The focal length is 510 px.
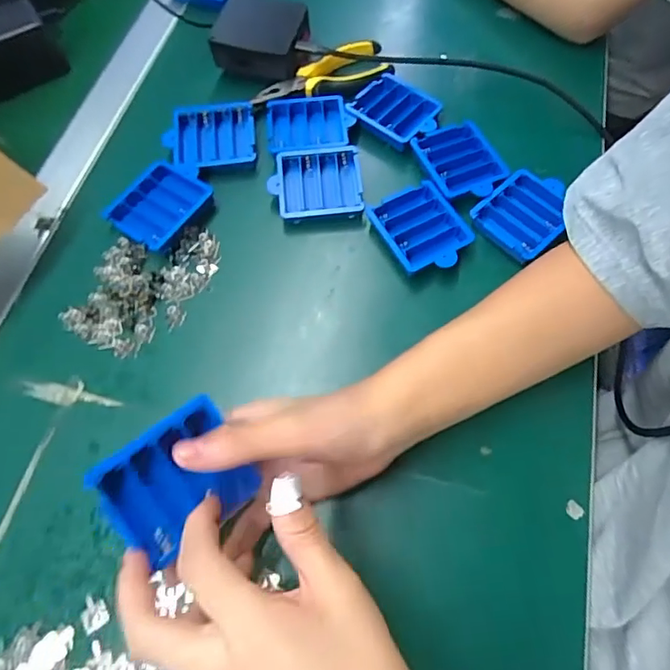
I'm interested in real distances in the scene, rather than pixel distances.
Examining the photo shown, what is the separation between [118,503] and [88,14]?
0.447m

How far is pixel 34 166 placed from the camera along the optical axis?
1.862ft

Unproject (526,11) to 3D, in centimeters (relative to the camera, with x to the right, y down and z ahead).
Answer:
(20.5, -34.6, 49.4)

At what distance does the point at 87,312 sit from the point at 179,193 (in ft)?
0.394

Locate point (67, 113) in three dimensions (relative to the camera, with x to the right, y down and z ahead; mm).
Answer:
(-286, -241, 550)

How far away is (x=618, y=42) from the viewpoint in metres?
0.595

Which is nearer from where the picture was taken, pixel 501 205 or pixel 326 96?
pixel 501 205

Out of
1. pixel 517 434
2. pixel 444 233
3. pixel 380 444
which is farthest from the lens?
pixel 444 233

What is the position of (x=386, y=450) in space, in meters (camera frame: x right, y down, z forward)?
(0.033, 0.068, 0.317)

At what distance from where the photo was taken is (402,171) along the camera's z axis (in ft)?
1.492

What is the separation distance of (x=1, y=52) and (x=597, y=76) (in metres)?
0.577

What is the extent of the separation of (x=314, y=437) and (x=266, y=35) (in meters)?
0.380

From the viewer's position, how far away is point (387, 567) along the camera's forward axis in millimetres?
342

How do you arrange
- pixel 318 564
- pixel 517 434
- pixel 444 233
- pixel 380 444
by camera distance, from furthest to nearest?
1. pixel 444 233
2. pixel 517 434
3. pixel 380 444
4. pixel 318 564

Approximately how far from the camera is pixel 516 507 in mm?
349

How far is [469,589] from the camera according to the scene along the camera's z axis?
1.110 ft

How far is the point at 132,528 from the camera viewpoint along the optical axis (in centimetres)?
28.7

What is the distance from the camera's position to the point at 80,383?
1.304 ft

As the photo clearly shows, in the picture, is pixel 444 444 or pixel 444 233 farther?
pixel 444 233

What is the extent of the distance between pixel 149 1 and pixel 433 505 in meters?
0.498

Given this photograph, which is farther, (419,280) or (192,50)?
(192,50)

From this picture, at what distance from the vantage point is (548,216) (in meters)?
0.402

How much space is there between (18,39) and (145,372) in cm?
34.4
